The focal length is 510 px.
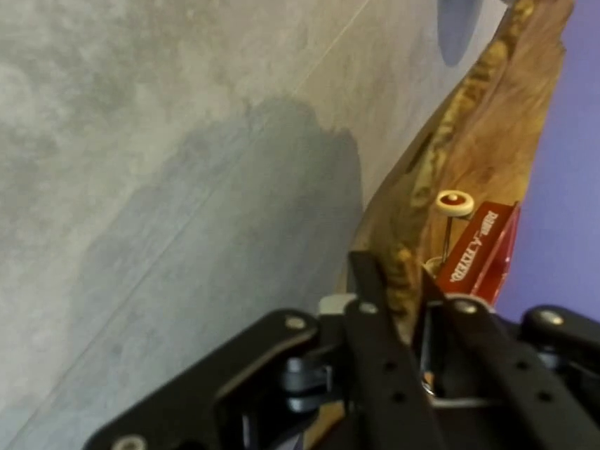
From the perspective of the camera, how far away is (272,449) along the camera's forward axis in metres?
0.114

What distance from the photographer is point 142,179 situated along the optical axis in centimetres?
16.1

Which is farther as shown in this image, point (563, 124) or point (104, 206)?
point (563, 124)

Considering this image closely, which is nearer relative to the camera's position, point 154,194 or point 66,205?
point 66,205

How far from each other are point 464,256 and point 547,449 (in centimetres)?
14.2

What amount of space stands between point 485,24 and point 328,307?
57.1cm

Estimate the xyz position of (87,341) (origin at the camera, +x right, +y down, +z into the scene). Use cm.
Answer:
(-6.5, 3.6, 15.7)

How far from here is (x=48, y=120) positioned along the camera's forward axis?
127 millimetres

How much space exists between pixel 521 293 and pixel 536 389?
0.420 meters

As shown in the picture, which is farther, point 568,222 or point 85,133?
point 568,222

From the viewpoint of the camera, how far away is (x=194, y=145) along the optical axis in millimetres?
180

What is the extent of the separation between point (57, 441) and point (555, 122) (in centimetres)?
55.7

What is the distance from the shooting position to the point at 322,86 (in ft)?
0.857

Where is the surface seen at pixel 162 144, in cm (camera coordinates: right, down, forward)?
(-4.4, -2.6, 16.5)

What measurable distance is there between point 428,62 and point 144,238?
33.1 centimetres

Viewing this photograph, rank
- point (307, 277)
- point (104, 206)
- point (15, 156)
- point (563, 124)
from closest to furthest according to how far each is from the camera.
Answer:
point (15, 156) → point (104, 206) → point (307, 277) → point (563, 124)

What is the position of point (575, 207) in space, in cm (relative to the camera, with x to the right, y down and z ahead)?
(26.5, -1.7, 50.1)

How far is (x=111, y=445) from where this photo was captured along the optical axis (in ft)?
0.275

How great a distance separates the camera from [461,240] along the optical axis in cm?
21.3

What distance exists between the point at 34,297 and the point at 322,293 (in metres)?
0.214

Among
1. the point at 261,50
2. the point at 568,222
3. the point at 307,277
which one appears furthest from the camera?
the point at 568,222

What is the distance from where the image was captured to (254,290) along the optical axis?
9.65 inches

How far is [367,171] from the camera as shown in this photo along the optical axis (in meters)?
0.354
